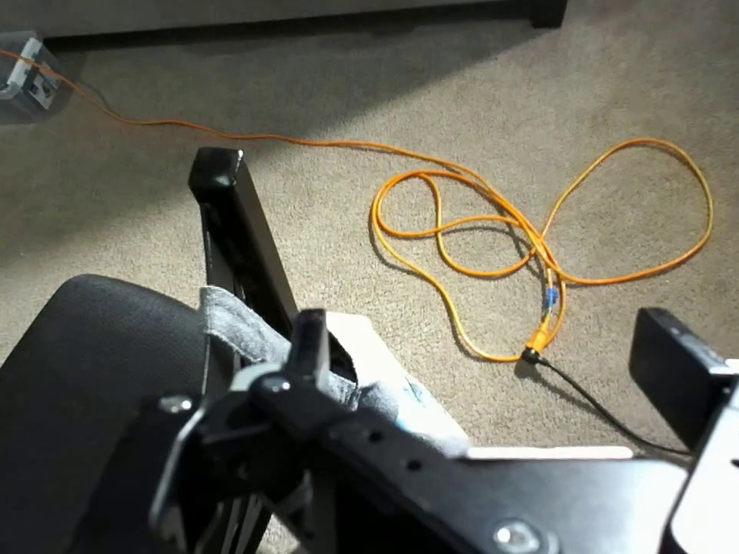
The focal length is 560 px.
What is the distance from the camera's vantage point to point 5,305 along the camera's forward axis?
1.382 m

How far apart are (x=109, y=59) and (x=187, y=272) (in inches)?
34.60

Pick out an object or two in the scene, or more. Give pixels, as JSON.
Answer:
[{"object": "bag", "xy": [413, 404]}, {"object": "coiled orange cord", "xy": [467, 270]}]

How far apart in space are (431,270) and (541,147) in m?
0.390

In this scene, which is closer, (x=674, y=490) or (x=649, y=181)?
(x=674, y=490)

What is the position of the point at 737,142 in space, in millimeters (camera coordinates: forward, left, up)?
(1197, -788, 288)

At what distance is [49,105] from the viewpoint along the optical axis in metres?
1.689

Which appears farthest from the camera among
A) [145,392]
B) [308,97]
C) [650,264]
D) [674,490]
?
[308,97]

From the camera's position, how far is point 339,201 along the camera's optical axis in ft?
4.331

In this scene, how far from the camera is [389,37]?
5.018 feet

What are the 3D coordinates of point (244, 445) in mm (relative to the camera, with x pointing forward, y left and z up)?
(112, 25, -34)

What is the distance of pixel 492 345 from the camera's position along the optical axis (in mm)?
1084

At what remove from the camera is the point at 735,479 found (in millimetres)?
81

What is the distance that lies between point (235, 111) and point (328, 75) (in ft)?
0.870

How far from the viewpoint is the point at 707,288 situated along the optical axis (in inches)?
42.24

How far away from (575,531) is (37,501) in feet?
2.482

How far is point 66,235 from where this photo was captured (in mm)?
1442

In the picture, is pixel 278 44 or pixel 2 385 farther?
pixel 278 44
